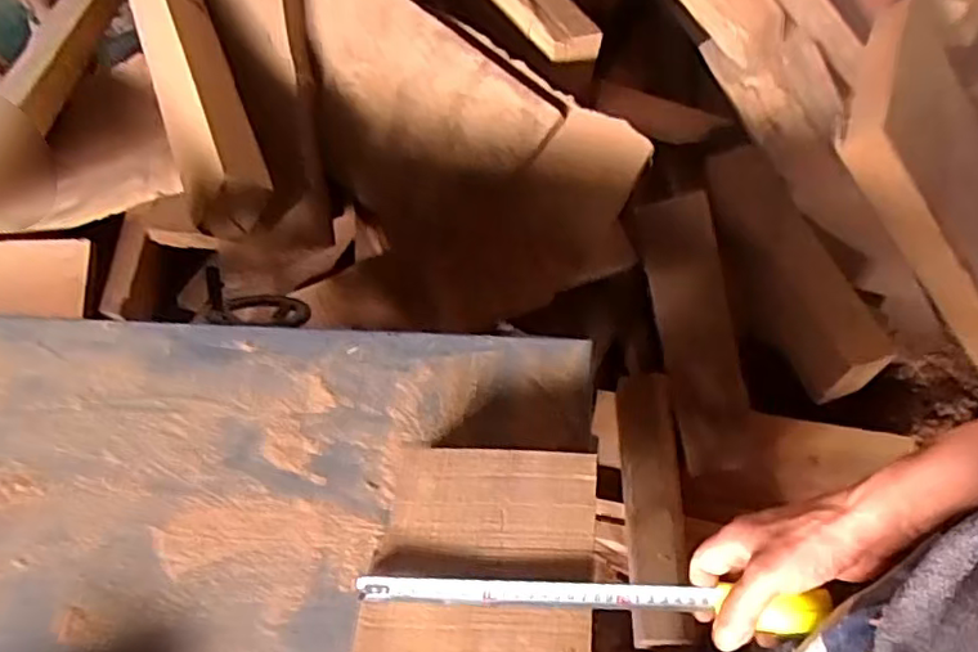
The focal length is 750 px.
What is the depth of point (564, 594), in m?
0.527
